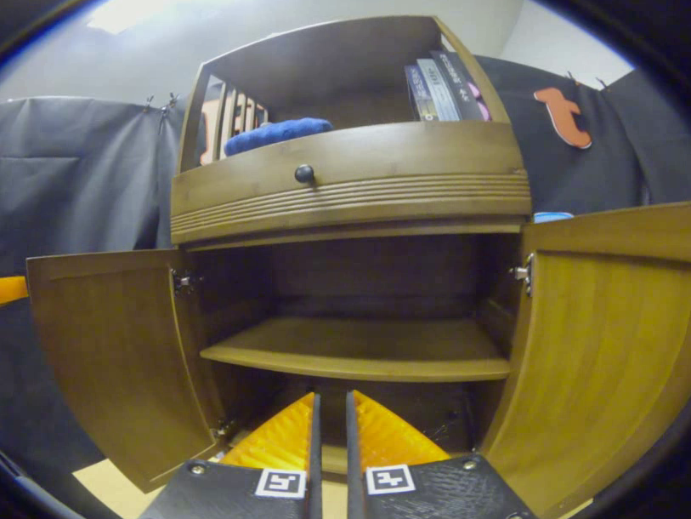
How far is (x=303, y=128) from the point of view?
35.7 cm

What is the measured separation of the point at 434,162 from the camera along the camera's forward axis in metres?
0.292

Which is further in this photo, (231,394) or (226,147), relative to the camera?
(231,394)

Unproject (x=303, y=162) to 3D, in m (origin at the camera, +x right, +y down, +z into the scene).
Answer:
(-0.052, -0.144, 0.333)

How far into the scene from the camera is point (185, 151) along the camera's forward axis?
1.384 feet

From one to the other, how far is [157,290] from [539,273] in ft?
1.722

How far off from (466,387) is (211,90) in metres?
1.444

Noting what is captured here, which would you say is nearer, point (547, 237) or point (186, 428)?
point (547, 237)

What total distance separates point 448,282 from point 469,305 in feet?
0.268

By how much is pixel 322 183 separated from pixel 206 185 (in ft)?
0.631

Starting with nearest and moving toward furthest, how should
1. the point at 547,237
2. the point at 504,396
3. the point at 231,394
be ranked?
the point at 547,237 → the point at 504,396 → the point at 231,394

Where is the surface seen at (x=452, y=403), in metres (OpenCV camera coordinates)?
(0.301, 0.432, 0.604)

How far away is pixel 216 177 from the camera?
368mm

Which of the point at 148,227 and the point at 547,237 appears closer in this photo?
the point at 547,237

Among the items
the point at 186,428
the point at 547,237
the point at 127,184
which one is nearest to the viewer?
the point at 547,237

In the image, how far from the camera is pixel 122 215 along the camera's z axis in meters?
0.654

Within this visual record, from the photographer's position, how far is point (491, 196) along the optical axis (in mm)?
273

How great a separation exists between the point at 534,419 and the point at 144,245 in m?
1.054

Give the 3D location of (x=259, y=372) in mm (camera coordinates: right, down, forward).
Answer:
(-213, 318, 605)

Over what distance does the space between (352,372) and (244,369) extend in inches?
12.78

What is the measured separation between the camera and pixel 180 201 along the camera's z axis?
0.384 meters

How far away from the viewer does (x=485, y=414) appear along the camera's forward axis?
1.218 feet

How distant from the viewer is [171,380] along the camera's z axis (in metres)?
0.352
